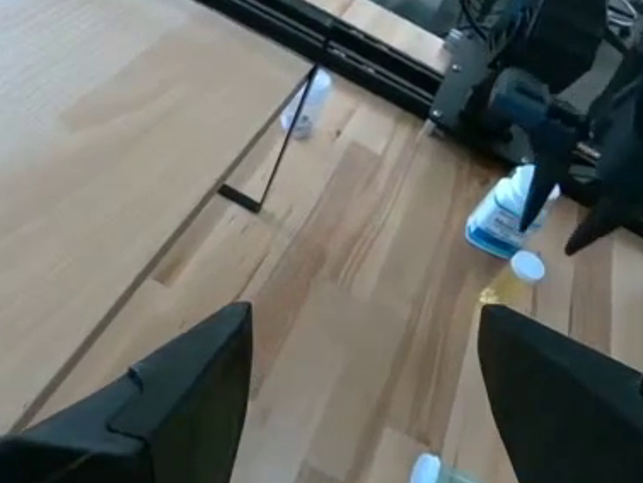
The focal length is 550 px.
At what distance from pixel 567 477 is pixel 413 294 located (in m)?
0.388

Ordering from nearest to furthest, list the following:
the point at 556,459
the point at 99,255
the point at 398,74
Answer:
the point at 556,459 → the point at 99,255 → the point at 398,74

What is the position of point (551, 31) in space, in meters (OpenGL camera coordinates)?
(0.213, 0.194, -0.503)

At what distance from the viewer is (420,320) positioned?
0.448 metres

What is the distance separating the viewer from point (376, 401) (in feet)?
1.288

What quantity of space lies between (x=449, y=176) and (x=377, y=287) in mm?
176

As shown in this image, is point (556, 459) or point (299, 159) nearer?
point (556, 459)

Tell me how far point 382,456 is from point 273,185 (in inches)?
9.39

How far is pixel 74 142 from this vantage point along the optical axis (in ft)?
0.844

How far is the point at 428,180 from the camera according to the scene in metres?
0.552

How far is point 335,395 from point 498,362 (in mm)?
304

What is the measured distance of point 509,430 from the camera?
0.093m

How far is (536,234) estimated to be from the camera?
1.826 ft

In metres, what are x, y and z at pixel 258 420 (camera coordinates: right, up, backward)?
(-0.041, -0.116, -0.359)

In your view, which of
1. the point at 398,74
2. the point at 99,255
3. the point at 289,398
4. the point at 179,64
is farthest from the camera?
the point at 398,74

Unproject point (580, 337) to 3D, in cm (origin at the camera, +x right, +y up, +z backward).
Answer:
(23.3, -8.6, -49.2)

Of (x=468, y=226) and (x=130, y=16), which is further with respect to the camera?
(x=468, y=226)

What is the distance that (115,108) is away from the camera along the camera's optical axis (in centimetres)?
27.8

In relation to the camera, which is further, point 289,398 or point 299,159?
point 299,159

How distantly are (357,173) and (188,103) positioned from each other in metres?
0.252

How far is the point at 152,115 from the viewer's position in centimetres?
28.3

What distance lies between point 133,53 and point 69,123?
6.6cm

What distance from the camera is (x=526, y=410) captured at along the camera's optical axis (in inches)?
3.41
